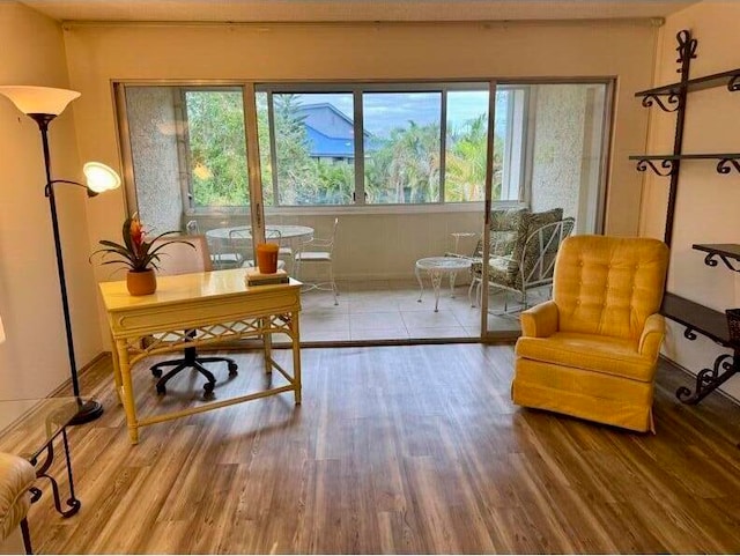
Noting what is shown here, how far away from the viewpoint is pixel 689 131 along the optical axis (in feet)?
10.8

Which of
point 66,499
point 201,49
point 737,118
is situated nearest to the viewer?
point 66,499

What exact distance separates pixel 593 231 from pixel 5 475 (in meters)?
3.97

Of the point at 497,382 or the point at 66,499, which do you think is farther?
the point at 497,382

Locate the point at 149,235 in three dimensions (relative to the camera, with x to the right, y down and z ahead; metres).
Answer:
(-1.73, -0.34, 3.84)

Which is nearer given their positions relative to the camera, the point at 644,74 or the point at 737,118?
the point at 737,118

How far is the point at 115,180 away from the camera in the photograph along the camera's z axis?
2.64 m

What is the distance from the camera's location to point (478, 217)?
5410mm

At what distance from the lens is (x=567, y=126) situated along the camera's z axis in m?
3.85

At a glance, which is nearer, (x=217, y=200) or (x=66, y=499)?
(x=66, y=499)

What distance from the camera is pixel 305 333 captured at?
172 inches

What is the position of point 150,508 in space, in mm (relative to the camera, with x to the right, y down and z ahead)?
(-941, 988, 2094)

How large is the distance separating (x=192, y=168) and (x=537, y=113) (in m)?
2.72

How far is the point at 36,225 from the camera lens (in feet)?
9.91

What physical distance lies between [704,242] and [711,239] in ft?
0.21

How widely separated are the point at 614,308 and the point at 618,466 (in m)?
1.04

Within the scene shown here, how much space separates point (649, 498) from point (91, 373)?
3534 mm

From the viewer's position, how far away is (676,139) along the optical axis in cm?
337

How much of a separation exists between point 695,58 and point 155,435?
407 cm

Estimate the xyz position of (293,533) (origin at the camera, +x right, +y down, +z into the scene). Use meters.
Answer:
(-0.30, 1.01, 1.93)

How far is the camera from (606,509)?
2.05 metres

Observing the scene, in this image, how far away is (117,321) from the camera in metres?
2.43

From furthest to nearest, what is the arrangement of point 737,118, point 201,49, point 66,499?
1. point 201,49
2. point 737,118
3. point 66,499
